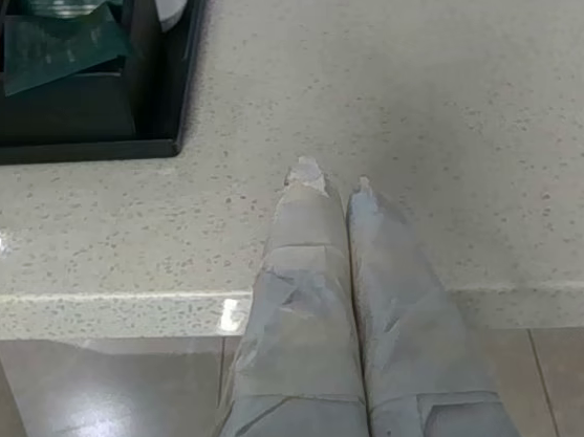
What does the dark green packet at (56, 48) measure across?
[1] 3.2 cm
[2] 13.0 cm
[3] 26.4 cm
[4] 6.4 cm
Answer: 1
Longest side of the dark green packet at (56, 48) — how long?
[1] 3.2 cm
[2] 6.4 cm
Answer: 2
Find the distance between the dark green packet at (56, 48) and the camera.
[1] 36.9 cm
[2] 52.9 cm
Answer: 1
